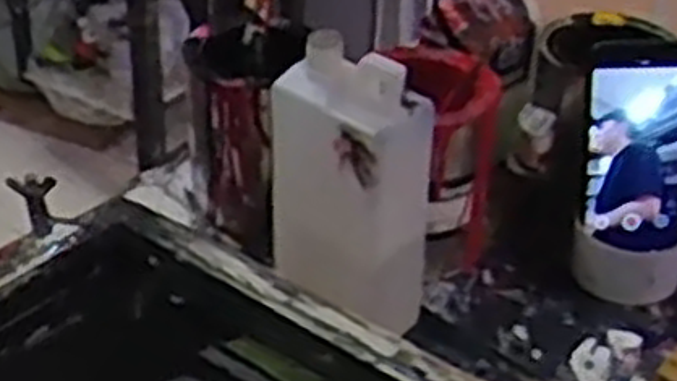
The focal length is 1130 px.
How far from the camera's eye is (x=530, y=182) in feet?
2.803

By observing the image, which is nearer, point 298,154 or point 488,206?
point 298,154

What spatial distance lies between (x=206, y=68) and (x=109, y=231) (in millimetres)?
139

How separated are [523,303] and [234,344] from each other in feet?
0.709

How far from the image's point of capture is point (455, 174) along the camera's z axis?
0.793 meters

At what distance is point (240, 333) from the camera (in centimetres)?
78.9

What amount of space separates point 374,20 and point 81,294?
6.823ft

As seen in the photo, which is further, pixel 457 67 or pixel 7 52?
pixel 7 52

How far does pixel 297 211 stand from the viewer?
74.3 centimetres

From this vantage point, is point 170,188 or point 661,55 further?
point 170,188

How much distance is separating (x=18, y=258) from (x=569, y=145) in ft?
1.341

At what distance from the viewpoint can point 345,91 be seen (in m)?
0.718

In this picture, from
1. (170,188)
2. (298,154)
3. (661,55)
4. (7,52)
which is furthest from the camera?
(7,52)

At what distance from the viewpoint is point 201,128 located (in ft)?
2.868

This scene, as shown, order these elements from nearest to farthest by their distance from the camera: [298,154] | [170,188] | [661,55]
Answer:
[298,154] < [661,55] < [170,188]

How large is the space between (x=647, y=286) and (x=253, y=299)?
28.6cm

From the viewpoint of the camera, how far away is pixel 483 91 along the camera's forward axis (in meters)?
0.794

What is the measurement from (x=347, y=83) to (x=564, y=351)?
247 mm

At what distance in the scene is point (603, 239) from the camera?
845mm

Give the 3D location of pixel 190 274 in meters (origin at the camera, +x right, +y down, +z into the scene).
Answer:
(-0.107, 0.060, 0.815)

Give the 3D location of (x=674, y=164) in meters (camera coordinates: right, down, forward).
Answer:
(0.248, -0.020, 0.833)

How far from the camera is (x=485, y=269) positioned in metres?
0.857

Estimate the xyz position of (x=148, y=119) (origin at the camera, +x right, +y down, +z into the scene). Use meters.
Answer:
(-0.360, -0.135, 2.118)
